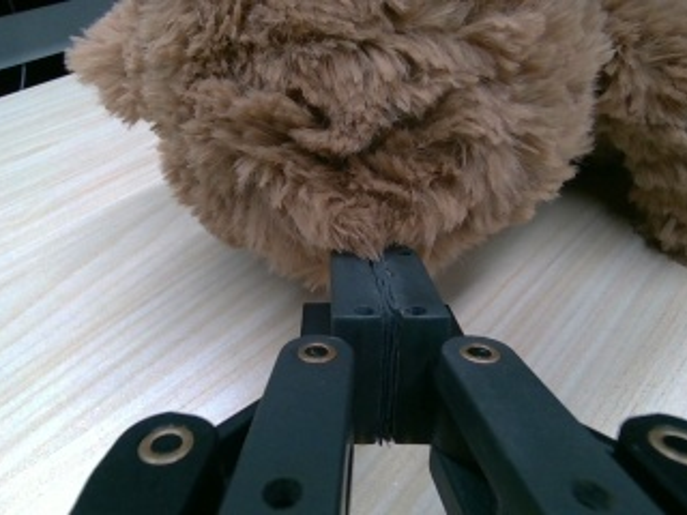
Question: Which is nearest the camera out of the surface at x=106, y=385 and the surface at x=391, y=468?
Answer: surface at x=391, y=468

Question: Which is nearest the camera out of the surface at x=106, y=185 and the surface at x=475, y=327?
Answer: surface at x=475, y=327

Question: Which is nearest the camera out of the surface at x=67, y=464 and the surface at x=293, y=48?
Answer: surface at x=293, y=48

Question: What is the distance between the camera and the surface at x=224, y=162? Measure in m. Leave out the unit.
Answer: 0.104

Question: Estimate, in the real 3D scene, the distance from the surface at x=106, y=385 to the surface at x=391, y=468. Measure in m. Leave out the unit.
Answer: 0.093

Question: how far the surface at x=106, y=185 from the surface at x=67, y=464
Measure in m. Leave out the unit.
Answer: 0.150

